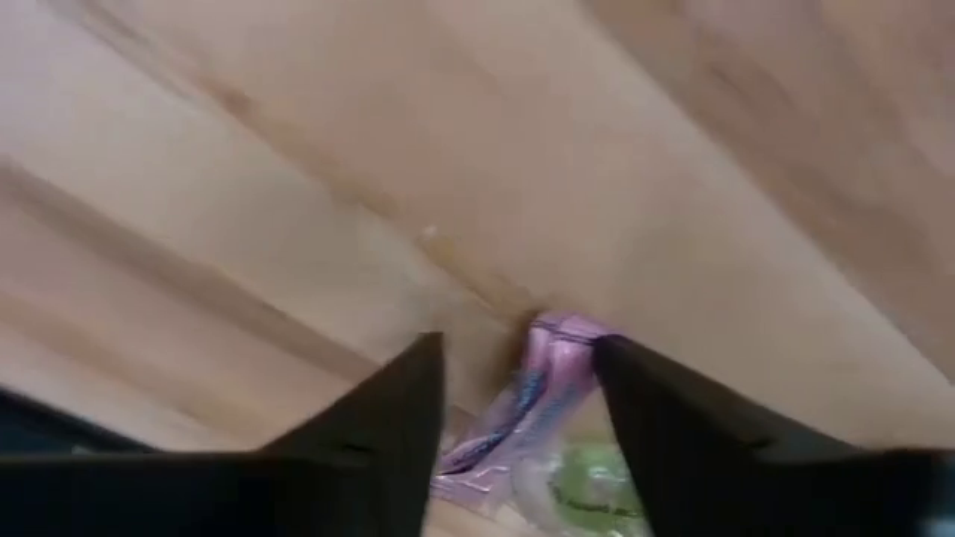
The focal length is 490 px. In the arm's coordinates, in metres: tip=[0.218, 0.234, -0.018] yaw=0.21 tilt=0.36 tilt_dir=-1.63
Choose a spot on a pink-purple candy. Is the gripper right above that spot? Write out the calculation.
Pink-purple candy: at (539, 390)
Where the gripper would land: (532, 352)
Offset right in the picture ≈ 0.003 m
Offset up in the picture ≈ -0.002 m
Picture right, in the arm's axes = (cos(yaw), sin(yaw)) = (cos(0.21), sin(0.21)) = (0.978, 0.208)
Picture up, in the arm's axes = (-sin(yaw), cos(yaw)) = (-0.208, 0.978)
Move = offset right × picture right + offset up × picture up = 0.003 × (0.978, 0.208) + (-0.002) × (-0.208, 0.978) = (0.003, -0.001) m
Target = tip + move = (0.218, 0.234) + (0.003, -0.001) = (0.221, 0.233) m
Length of the move = √(0.003² + (-0.001)²) = 0.003 m
Lined up (within 0.02 m)? 0.003 < 0.02, so yes
